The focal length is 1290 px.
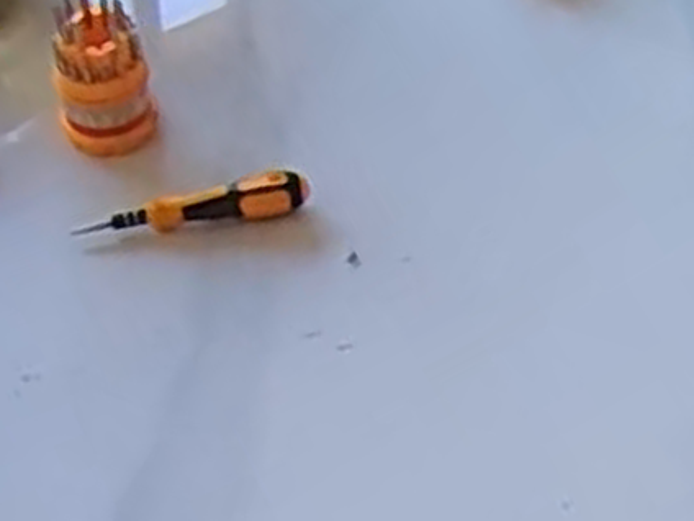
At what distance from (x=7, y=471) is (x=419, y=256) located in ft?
0.70

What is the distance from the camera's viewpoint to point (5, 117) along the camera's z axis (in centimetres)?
74.3

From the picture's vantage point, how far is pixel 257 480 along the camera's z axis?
53.9 cm

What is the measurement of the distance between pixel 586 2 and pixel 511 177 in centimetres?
15.6

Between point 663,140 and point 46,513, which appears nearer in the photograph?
point 46,513

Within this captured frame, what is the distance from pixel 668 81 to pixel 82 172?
31.2cm

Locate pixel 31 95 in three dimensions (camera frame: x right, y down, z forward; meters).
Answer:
(-0.180, -0.094, 0.736)

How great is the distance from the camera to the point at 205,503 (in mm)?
533

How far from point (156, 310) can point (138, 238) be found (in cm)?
4.5

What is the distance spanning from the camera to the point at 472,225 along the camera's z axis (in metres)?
0.63

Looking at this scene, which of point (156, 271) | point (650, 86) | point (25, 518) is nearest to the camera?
point (25, 518)

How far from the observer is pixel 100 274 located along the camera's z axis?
62.3 cm

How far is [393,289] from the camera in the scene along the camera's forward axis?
1.989 ft

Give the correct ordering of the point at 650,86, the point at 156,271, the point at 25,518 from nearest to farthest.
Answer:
the point at 25,518, the point at 156,271, the point at 650,86

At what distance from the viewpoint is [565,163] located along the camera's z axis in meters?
0.66

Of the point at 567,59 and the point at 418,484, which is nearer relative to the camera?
the point at 418,484

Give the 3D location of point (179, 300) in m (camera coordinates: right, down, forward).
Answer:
(-0.079, 0.019, 0.610)

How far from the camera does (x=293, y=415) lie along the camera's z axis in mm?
560

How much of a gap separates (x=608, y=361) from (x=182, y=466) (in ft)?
0.63

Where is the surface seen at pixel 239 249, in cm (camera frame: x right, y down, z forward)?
(-5.2, -0.5, 62.9)

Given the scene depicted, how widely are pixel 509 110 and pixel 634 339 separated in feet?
0.54

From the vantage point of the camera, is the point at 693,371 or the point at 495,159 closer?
the point at 693,371

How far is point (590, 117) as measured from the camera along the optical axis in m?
0.68
